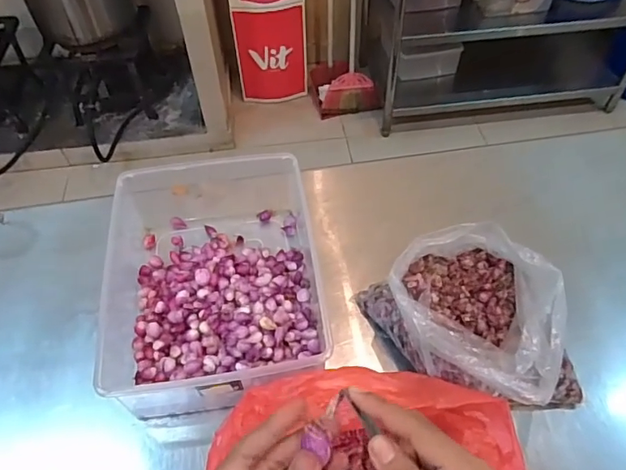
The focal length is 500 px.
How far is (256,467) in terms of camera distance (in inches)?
12.18

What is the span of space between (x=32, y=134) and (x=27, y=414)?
1.690 m

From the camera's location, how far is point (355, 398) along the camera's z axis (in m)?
0.306

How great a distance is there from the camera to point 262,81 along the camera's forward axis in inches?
85.87

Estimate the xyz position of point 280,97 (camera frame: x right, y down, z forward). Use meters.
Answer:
(-0.146, -0.613, 2.228)

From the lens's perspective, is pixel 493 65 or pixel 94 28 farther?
pixel 493 65

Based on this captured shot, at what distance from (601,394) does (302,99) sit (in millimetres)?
1826

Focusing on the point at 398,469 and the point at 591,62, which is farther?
the point at 591,62

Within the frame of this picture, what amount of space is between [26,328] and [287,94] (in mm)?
1677

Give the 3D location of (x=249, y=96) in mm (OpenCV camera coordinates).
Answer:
(-285, -619, 2237)

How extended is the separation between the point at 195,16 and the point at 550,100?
4.955ft

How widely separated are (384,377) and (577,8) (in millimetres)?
1855

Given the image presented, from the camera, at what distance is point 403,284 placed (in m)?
0.674

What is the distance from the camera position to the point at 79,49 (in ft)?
5.989

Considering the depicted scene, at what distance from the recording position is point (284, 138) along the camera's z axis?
2.170m

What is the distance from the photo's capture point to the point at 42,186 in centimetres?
202.3

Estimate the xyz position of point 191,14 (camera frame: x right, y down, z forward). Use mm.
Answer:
(-399, -727, 1644)

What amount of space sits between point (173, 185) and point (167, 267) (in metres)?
0.133

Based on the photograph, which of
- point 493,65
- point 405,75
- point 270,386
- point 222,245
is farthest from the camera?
point 405,75

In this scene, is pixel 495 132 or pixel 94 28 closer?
pixel 94 28

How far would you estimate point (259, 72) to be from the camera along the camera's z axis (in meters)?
2.146

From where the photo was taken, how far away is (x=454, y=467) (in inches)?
11.02

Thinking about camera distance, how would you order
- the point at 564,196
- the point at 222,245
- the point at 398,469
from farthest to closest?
1. the point at 564,196
2. the point at 222,245
3. the point at 398,469
